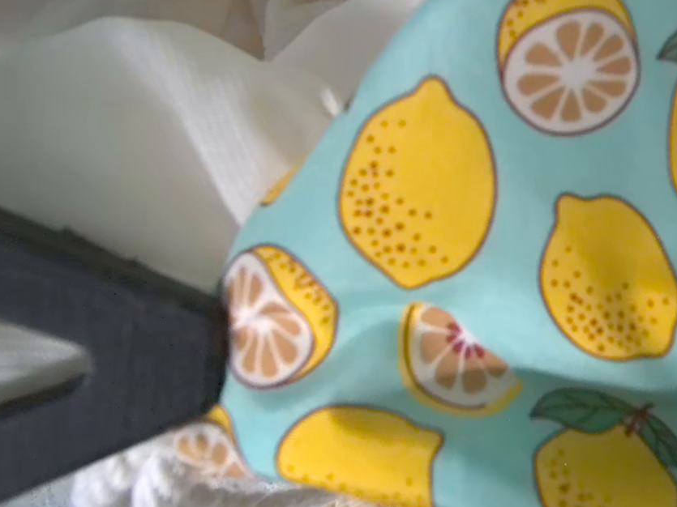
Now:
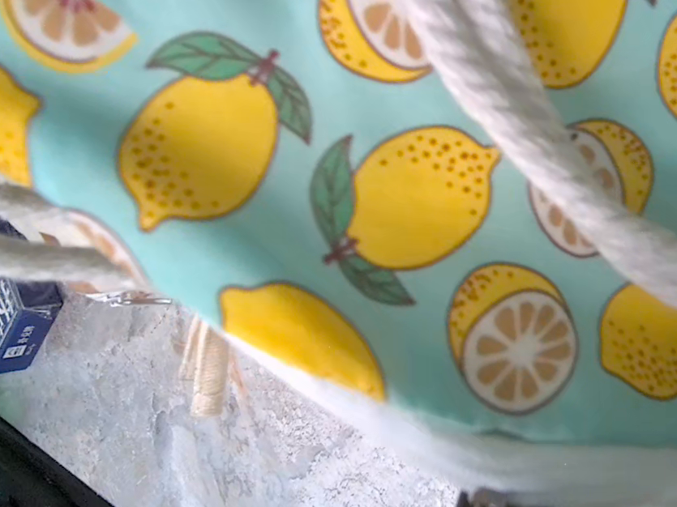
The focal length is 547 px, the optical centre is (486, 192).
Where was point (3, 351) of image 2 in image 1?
out of view
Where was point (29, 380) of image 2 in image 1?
out of view
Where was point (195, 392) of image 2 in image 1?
out of view
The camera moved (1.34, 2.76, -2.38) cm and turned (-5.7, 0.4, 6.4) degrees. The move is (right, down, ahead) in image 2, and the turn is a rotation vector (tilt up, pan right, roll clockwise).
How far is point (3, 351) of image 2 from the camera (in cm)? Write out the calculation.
In image 1: out of view, so can't triangulate
Depth ~ 32.5 cm
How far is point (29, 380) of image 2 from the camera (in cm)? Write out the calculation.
In image 1: out of view, so can't triangulate
Depth ~ 34.7 cm
